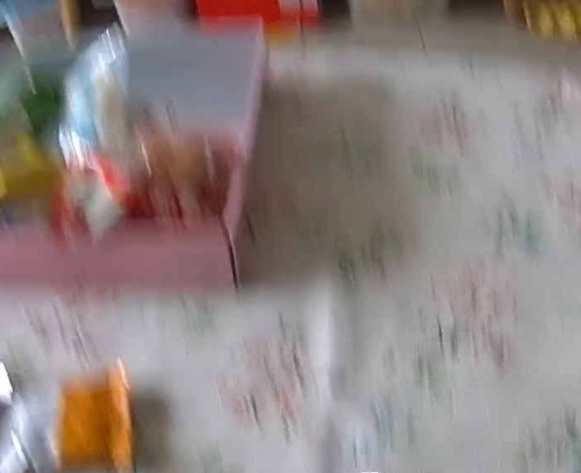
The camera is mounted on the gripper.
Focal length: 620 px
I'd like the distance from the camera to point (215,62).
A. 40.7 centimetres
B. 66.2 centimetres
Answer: A.
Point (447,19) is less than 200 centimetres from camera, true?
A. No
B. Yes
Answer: B.
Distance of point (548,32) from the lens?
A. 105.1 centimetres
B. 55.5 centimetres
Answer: A.
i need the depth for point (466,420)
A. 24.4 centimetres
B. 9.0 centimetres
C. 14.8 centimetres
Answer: A.
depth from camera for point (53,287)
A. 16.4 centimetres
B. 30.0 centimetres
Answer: B.
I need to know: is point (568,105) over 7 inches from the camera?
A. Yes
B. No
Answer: A.
